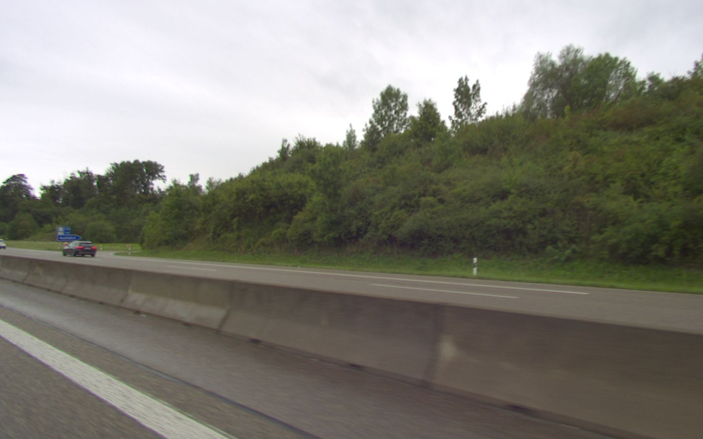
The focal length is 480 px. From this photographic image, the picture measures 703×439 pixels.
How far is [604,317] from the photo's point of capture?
32.5 ft

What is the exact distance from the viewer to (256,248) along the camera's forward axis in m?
47.4

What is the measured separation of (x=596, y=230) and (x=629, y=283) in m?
4.78

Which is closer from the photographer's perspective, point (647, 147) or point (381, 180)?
point (647, 147)

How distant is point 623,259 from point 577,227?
3.22 m

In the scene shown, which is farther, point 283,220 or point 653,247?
point 283,220

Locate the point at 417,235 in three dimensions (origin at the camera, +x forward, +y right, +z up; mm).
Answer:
(32951, 4529, -1082)

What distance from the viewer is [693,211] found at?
67.1 feet

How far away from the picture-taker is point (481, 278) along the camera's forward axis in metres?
24.0

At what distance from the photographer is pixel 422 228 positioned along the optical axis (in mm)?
32025

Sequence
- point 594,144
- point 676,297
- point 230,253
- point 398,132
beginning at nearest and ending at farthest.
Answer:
point 676,297 → point 594,144 → point 230,253 → point 398,132

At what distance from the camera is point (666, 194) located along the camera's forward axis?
2563cm

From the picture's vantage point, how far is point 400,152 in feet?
169

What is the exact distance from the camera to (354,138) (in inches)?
2760

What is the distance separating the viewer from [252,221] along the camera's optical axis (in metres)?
52.4

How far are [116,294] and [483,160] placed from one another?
36053 millimetres

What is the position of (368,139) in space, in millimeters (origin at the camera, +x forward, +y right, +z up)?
(64661, 2309, 10346)

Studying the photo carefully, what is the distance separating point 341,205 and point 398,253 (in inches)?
303

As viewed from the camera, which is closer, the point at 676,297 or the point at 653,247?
the point at 676,297

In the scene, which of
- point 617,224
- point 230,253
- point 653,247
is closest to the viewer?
point 653,247

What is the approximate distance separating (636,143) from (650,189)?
31.8 feet

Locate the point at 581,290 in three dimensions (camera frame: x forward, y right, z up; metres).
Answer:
(18.20, 8.95, -2.69)

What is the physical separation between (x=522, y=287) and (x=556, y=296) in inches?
159
